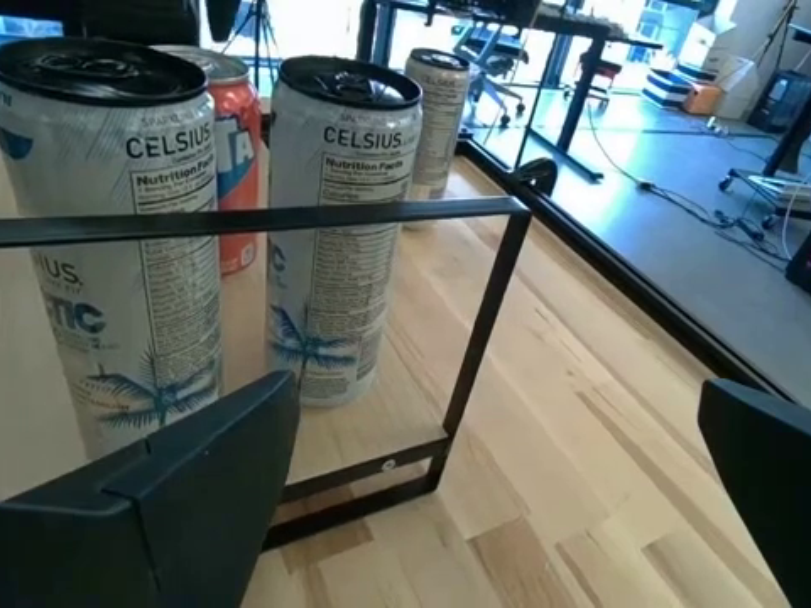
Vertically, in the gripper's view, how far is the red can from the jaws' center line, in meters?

Up 0.060 m.

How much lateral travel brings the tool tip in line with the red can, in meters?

Left 0.128 m.

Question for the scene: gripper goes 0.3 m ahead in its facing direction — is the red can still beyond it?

No.

